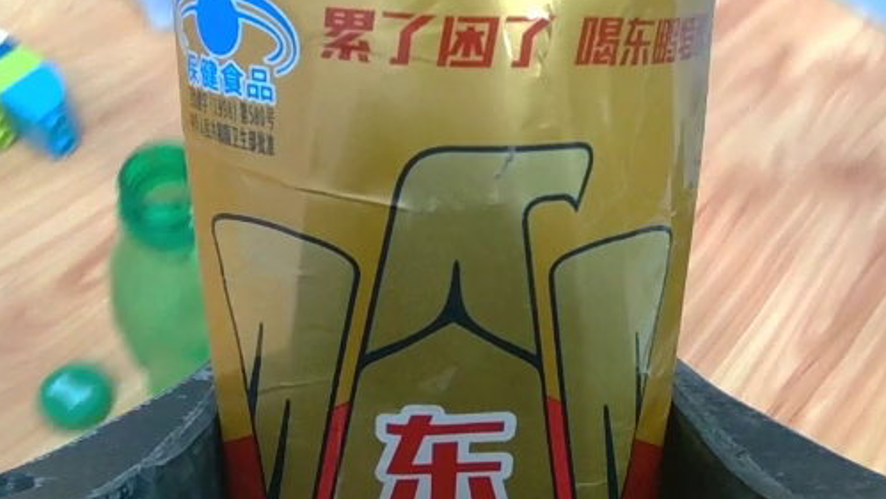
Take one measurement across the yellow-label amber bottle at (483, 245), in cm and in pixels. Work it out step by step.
Real size ≈ 5.4 cm
Endpoints: (201, 245), (689, 245)
Apparent size = 689 - 201 = 488 px
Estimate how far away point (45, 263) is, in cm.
38.0
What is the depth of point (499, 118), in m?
0.070
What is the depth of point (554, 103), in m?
0.070
